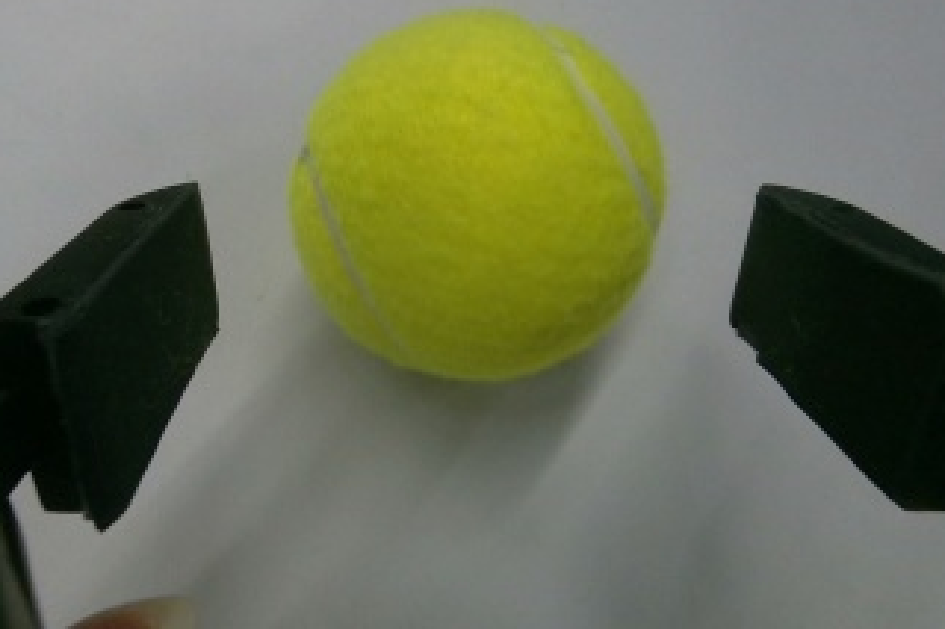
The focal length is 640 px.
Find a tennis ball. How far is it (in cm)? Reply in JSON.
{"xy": [479, 175], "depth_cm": 8.9}
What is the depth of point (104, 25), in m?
0.174
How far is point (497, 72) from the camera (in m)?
0.092
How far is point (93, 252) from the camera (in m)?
0.078
